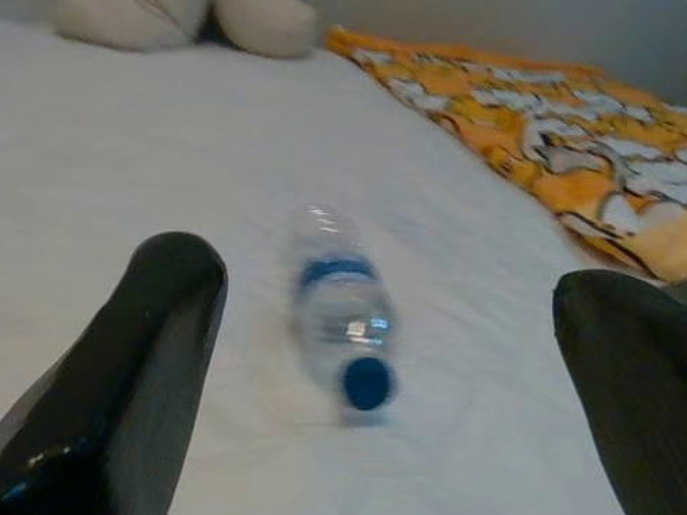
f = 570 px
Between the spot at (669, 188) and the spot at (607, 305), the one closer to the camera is the spot at (607, 305).
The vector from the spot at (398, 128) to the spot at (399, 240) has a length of 14 in.
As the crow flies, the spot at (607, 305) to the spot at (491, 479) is 10 in.
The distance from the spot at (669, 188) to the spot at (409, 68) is 23 in.
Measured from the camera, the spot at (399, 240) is 21 in away.
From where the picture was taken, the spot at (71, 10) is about 39 in away.
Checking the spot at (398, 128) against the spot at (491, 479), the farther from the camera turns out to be the spot at (398, 128).
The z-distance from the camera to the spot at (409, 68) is 45 in.
